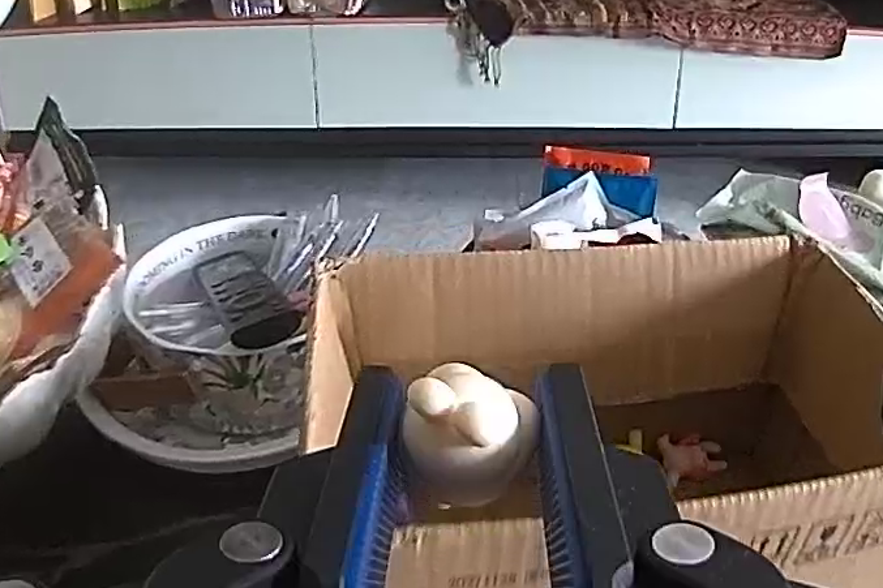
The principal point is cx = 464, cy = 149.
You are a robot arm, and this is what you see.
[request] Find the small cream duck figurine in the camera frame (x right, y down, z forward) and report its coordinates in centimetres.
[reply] (-0.1, 3.1, 9.9)
